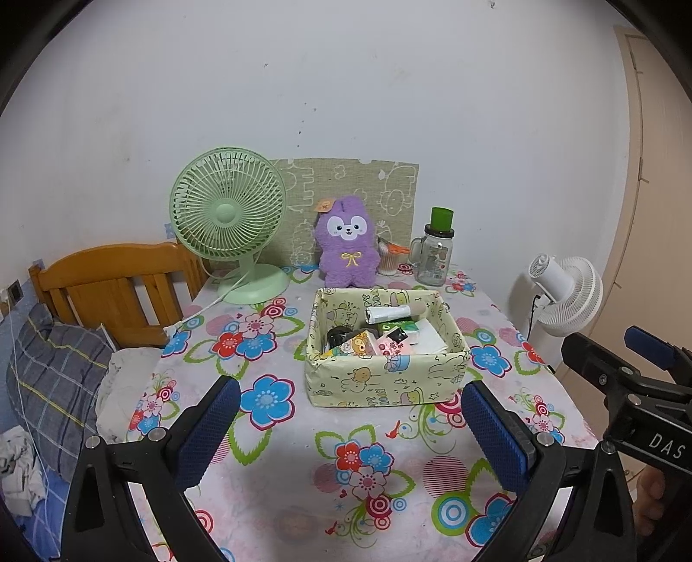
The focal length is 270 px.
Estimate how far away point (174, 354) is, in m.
0.40
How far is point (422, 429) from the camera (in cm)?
31.0
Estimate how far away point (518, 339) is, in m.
0.46
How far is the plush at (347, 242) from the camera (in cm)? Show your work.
True span ≈ 12.5 cm
Edge pixels: (321, 247), (374, 239)
Span in pixels = √((374 − 321)² + (247 − 239)²) = 54 px
Distance from the camera = focal length × true span ÷ span in pixels = 270 × 12.5 ÷ 54 = 62.5 cm
